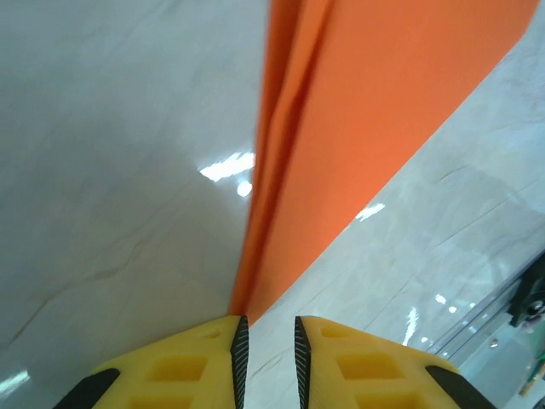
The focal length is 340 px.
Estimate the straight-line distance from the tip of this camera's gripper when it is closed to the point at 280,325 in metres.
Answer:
0.014

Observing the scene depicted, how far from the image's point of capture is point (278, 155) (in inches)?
3.03

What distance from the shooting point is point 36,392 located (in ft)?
0.218

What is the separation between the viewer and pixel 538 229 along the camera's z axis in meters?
0.246

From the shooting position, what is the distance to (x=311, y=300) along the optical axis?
0.360ft

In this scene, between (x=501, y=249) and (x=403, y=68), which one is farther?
(x=501, y=249)

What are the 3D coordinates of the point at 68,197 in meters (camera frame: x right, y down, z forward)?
(-0.033, -0.001, 0.055)

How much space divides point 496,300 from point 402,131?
0.781 feet

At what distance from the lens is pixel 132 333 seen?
0.243 ft

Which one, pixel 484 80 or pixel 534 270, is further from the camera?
pixel 534 270

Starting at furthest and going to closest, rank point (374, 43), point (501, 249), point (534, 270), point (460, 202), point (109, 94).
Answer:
point (534, 270), point (501, 249), point (460, 202), point (374, 43), point (109, 94)

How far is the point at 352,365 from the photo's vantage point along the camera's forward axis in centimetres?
7.0

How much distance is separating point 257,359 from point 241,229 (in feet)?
0.167

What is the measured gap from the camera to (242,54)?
6.2 centimetres

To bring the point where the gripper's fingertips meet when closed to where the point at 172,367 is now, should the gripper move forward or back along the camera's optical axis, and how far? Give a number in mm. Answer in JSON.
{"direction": "back", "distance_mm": 22}

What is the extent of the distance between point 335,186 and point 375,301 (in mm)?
68

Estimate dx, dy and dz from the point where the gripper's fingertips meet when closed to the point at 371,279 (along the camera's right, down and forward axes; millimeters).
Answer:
(39, -7, 35)

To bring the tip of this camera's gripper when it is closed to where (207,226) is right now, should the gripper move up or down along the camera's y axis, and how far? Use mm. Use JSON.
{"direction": "up", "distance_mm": 31}

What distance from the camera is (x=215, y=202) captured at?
72 mm

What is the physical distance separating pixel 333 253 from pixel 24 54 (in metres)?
0.089

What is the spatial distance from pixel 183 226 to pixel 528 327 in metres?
0.476

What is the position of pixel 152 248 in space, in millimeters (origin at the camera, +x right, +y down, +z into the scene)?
(-24, 9, 68)

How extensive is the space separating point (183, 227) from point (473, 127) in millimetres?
115

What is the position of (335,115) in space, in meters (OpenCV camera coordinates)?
(0.017, -0.022, 0.082)

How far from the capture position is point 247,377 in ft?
0.353

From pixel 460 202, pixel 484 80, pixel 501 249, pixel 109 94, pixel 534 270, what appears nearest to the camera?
pixel 109 94
